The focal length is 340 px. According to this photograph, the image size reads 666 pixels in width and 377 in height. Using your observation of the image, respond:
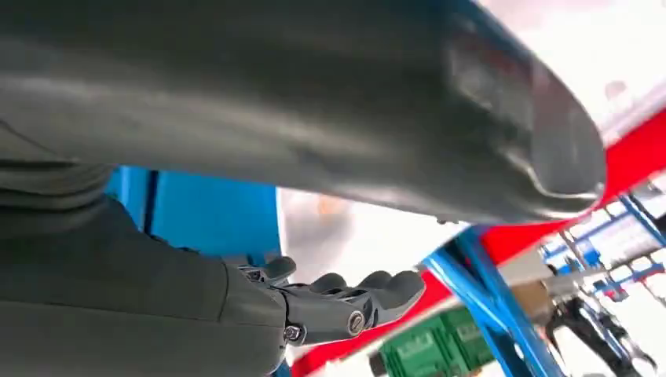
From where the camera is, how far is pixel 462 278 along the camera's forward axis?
0.372m

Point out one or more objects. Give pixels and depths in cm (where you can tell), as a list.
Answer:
- green crate [424, 349]
- blue post [491, 303]: 36.1 cm

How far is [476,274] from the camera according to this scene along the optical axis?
378 millimetres

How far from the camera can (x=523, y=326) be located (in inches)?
13.63
